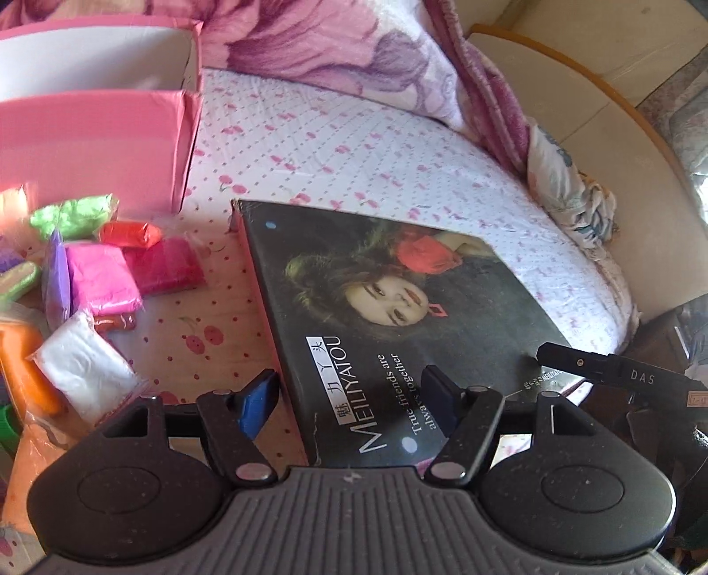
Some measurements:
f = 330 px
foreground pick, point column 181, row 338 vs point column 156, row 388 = point column 156, row 388
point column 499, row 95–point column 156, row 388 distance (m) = 0.852
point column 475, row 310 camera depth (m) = 0.207
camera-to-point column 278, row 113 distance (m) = 0.384
